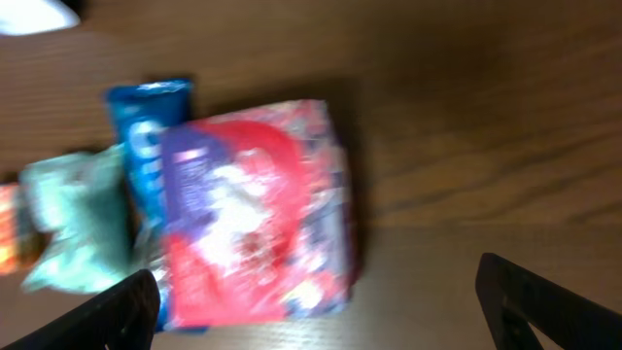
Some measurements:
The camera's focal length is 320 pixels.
The camera is separated from the spot at (599, 279) by 19.9 centimeters.
The distance from the camera to the spot at (104, 200) comes out to 25.4 centimeters.
The distance from the camera to the spot at (593, 130) is 20.3 centimeters.
The camera is separated from the spot at (102, 235) by 24.3 centimeters.
The spot at (79, 94) has a depth from the camera of 28.7 centimeters.
The spot at (274, 290) has a depth from the camera of 18.3 centimeters.
The spot at (521, 85) is at a depth of 21.2 centimeters.
